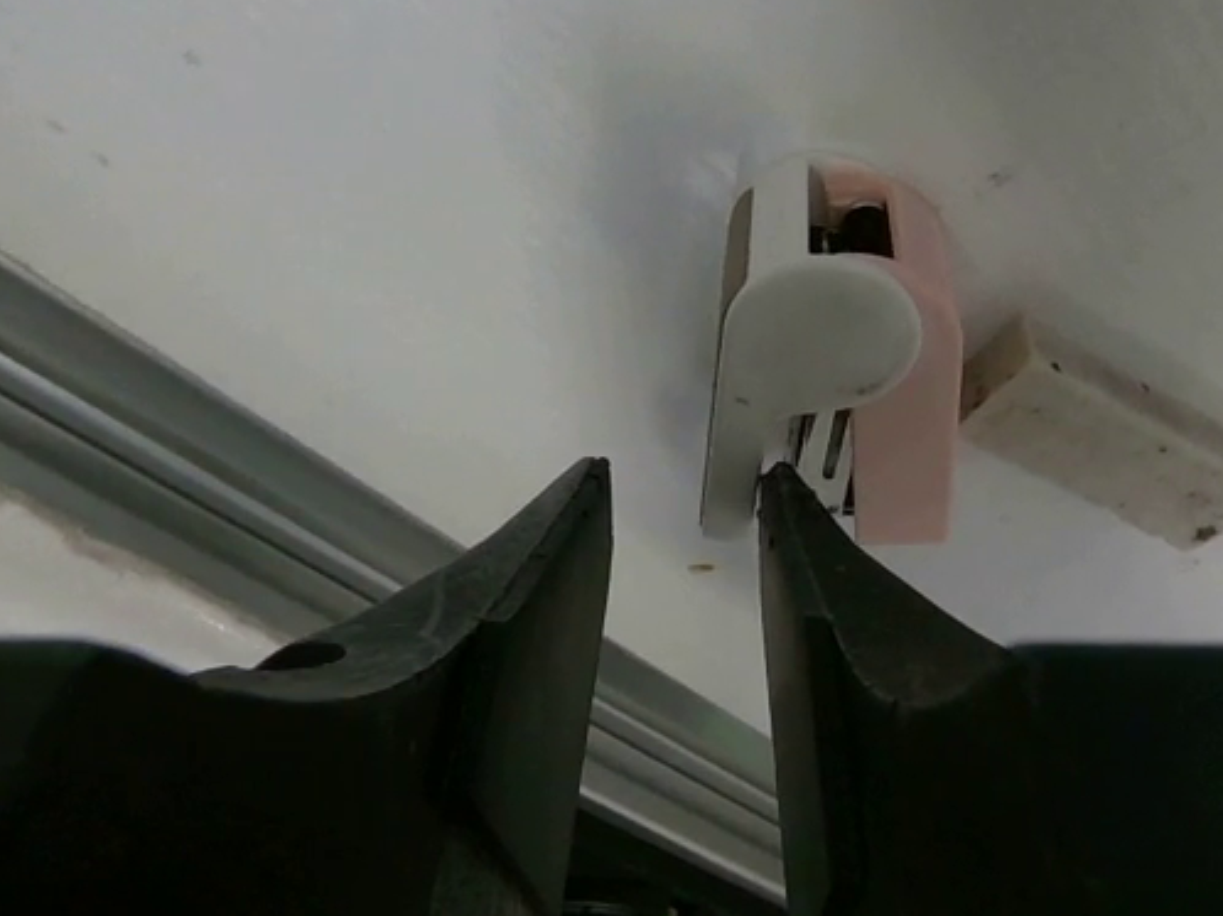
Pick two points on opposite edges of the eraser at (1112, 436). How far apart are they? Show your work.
Real span ≈ 2.2 cm
Edges: (1082, 496), (1140, 383)
Span in pixels = √((1140 - 1082)² + (496 - 383)²) = 127 px
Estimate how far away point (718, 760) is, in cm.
27.0
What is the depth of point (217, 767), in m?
0.04
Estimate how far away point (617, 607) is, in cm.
21.9
